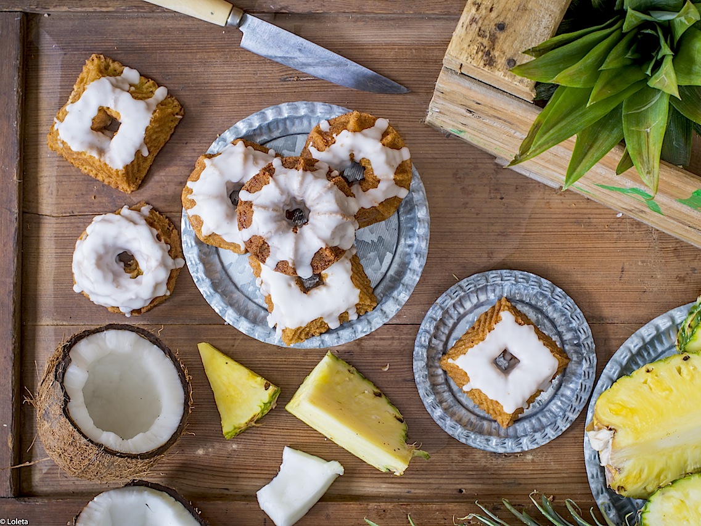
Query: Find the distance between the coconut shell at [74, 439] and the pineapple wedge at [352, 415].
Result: 212 mm
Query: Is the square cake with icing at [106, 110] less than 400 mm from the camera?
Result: No
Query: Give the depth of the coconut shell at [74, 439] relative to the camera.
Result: 648 mm
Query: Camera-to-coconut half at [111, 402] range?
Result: 714 mm
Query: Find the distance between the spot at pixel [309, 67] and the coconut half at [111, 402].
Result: 322 mm
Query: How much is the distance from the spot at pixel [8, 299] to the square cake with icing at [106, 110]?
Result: 180 mm
